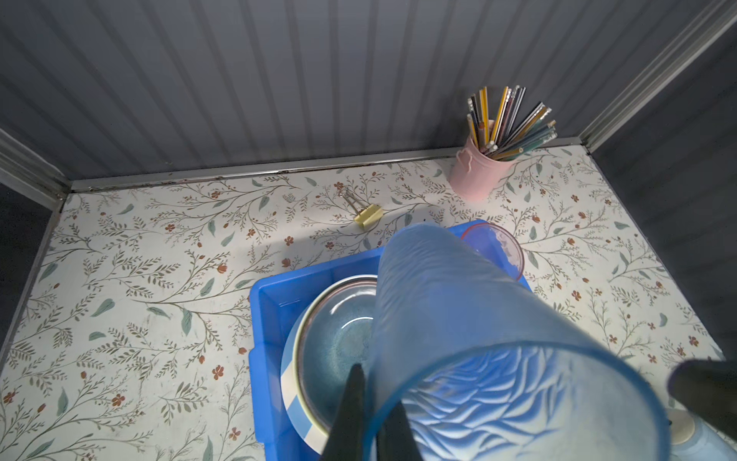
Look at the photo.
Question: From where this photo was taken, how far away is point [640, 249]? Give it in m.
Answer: I'd estimate 0.518 m.

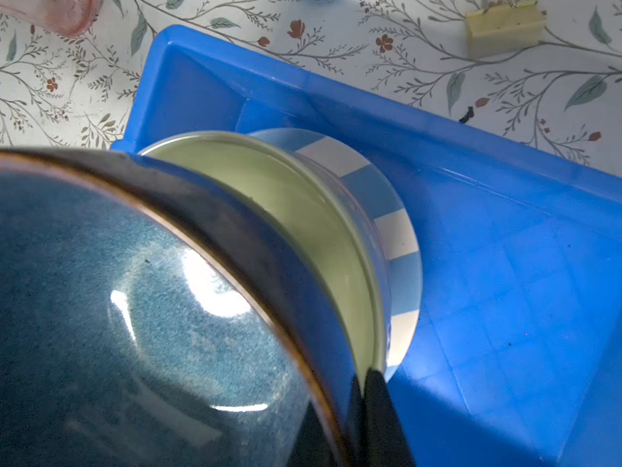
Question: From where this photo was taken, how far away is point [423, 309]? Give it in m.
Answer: I'd estimate 0.258 m.

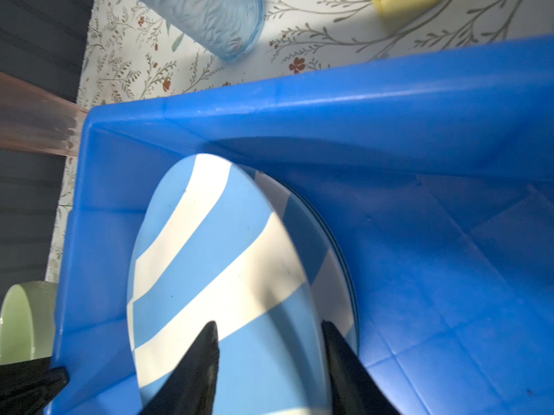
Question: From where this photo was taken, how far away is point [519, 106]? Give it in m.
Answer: I'd estimate 0.065 m.

